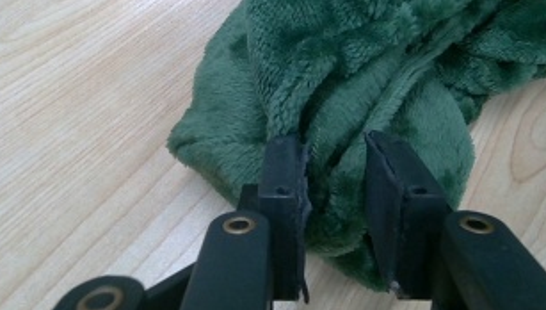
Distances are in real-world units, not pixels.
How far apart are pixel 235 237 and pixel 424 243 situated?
0.036 meters

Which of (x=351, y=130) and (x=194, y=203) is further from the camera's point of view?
(x=194, y=203)

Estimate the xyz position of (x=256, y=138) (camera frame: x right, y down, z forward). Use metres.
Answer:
(-0.004, -0.004, 0.100)

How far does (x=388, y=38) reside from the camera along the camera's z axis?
3.71 inches

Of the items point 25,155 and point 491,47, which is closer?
point 491,47

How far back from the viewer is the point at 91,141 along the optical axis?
171mm

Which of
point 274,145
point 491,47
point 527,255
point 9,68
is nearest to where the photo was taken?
point 527,255

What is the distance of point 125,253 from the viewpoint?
0.500ft

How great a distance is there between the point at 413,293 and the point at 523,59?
11.3cm

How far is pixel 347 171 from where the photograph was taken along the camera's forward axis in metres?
0.095

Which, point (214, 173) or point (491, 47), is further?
point (491, 47)

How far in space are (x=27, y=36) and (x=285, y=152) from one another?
6.79 inches

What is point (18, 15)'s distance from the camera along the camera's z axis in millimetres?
198

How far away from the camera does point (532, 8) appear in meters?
0.138

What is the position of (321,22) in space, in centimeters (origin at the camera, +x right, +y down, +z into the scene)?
(1.2, -3.4, 9.7)

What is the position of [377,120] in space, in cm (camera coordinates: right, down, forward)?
(2.7, -0.9, 9.7)

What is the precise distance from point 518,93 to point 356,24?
0.118 meters

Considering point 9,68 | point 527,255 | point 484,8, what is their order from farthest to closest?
point 9,68 → point 484,8 → point 527,255

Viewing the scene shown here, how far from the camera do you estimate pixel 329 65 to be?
0.310ft

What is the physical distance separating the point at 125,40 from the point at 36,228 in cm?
9.4

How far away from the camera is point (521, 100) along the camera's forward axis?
0.555ft

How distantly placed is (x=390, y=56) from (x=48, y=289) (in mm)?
146

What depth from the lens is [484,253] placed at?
0.201 feet
